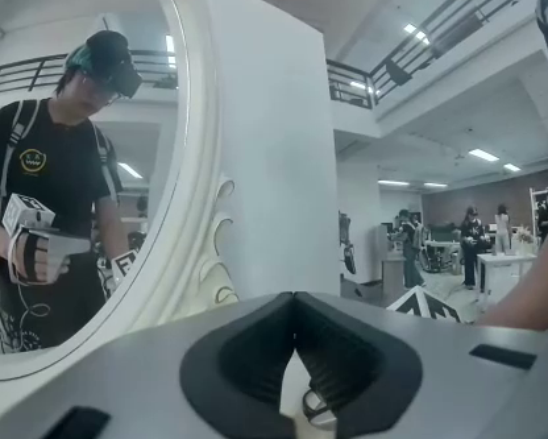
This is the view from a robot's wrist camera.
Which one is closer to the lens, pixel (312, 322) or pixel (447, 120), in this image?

pixel (312, 322)

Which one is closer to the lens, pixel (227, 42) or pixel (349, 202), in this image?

pixel (227, 42)

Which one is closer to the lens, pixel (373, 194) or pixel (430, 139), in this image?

pixel (430, 139)

